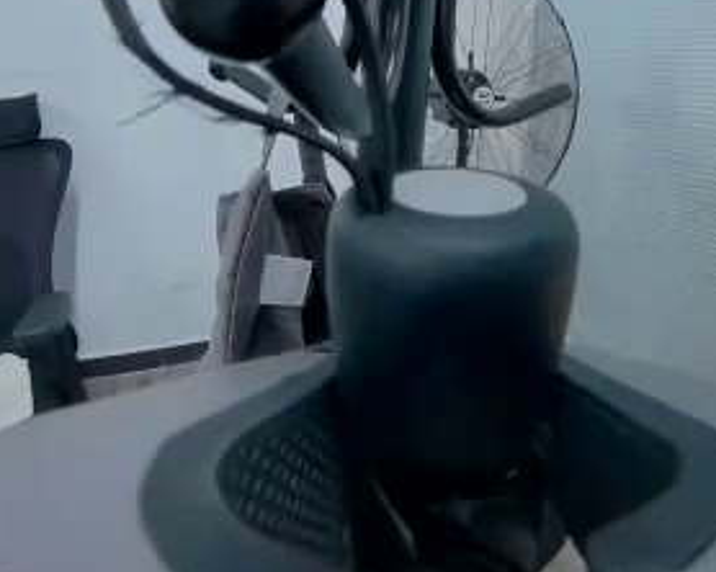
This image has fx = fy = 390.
1. How far is the point at column 663, row 264 to the point at column 119, row 382? In millimeters, please. No need to be exact. Leave out the unit.
1958
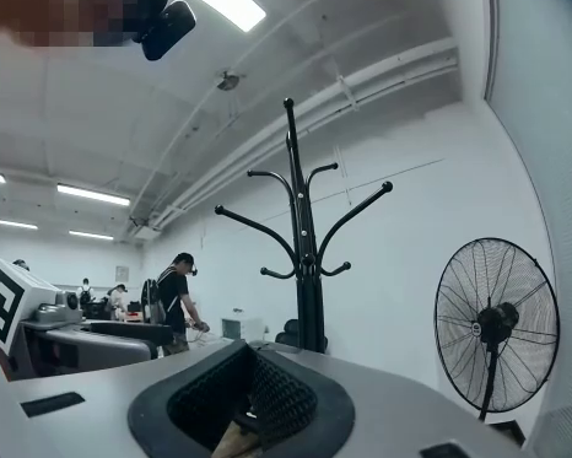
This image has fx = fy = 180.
2. How far is the point at column 340, row 154 to the stand at column 302, row 240? In millimeters, please. No need to be exact. Leave out the unit.
1696
